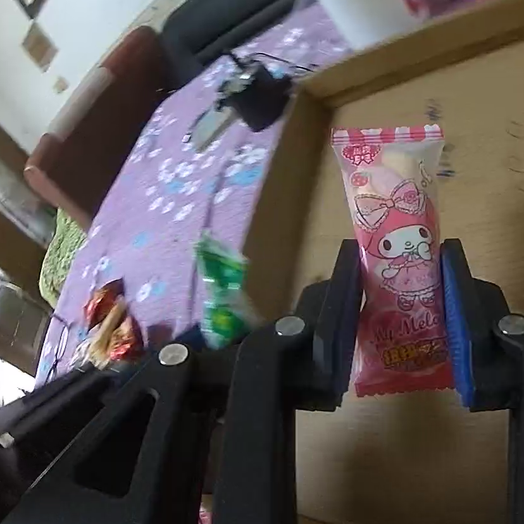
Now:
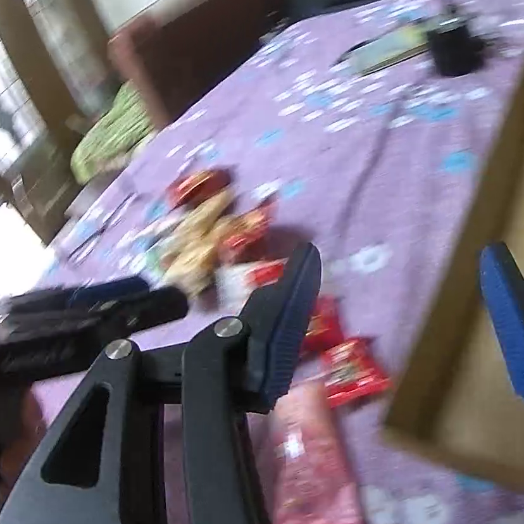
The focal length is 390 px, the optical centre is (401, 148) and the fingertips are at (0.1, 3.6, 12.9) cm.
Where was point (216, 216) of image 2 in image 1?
[112, 329]
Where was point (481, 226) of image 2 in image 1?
[260, 299]
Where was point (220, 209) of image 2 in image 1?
[115, 321]
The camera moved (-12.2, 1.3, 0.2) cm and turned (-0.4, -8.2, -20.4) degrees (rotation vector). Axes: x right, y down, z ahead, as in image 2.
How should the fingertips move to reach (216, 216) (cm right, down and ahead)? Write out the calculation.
In image 1: (112, 329)
Lens distortion: too large to triangulate
Depth by eye ≈ 30.9 cm
Right of the camera ≈ -16.1 cm
Down from the camera ≈ 5.9 cm
From the fingertips = (right, down, depth) - fingertips = (-16.1, 5.9, 30.9) - (0.1, 3.6, 12.9) = (-16.2, 2.3, 18.0) cm
Between the fingers? no
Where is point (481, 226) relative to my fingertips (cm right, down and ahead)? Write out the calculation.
In image 1: (260, 299)
Lens distortion: too large to triangulate
Depth by eye ≈ 21.5 cm
Right of the camera ≈ 4.6 cm
Down from the camera ≈ 4.4 cm
From the fingertips = (right, down, depth) - fingertips = (4.6, 4.4, 21.5) - (0.1, 3.6, 12.9) = (4.5, 0.8, 8.6) cm
Between the fingers? no
